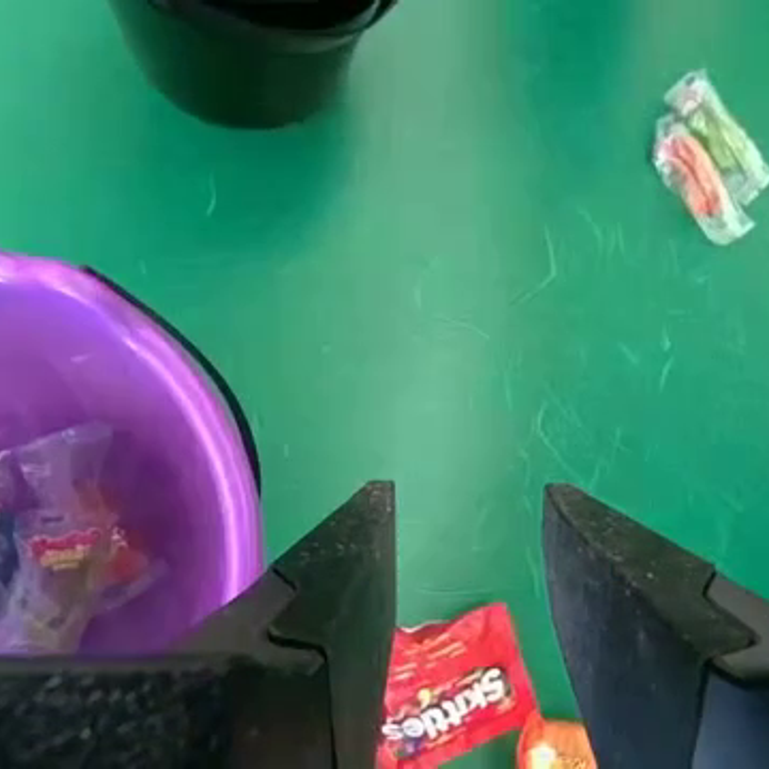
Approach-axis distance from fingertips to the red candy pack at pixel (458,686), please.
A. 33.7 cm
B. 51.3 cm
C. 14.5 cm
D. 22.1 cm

C.

